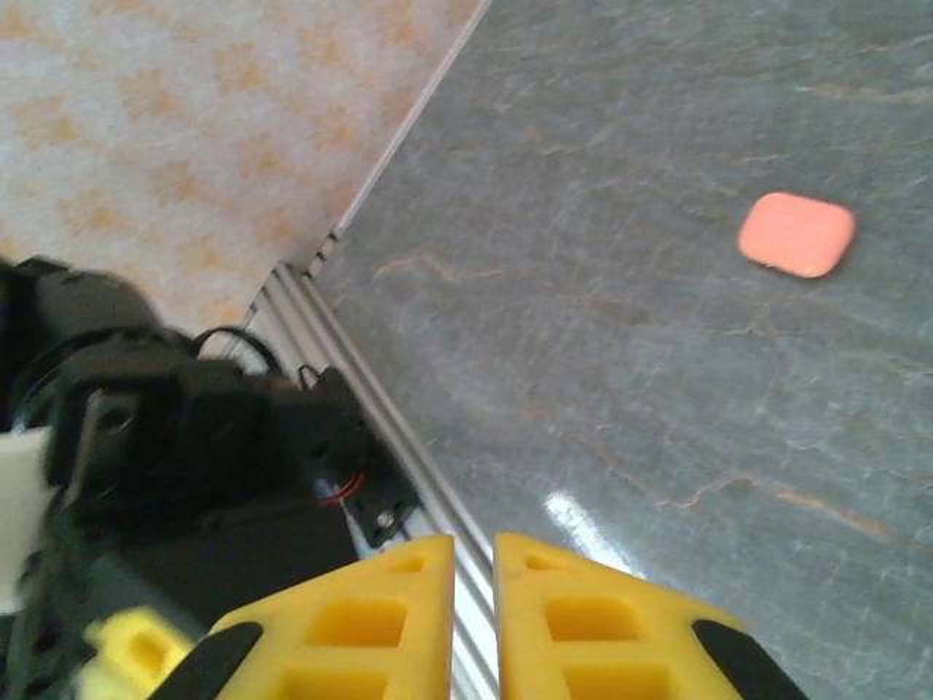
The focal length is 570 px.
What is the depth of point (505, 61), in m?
0.571
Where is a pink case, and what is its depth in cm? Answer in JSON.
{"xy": [793, 235], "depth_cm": 34.1}
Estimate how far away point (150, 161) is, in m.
0.608
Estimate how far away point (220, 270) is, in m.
0.724
